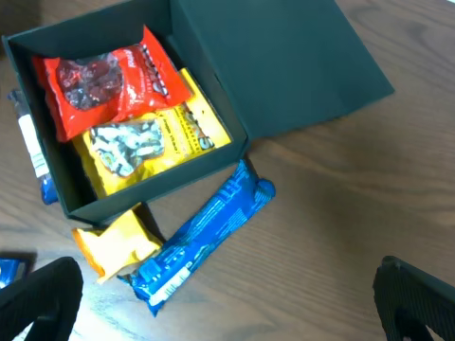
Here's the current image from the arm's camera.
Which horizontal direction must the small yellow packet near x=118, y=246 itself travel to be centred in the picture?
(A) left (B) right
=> B
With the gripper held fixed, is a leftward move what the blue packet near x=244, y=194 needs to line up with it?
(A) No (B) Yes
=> B
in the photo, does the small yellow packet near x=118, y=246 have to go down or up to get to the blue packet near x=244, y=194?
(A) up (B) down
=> A
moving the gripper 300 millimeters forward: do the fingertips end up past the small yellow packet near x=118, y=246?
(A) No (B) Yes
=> B
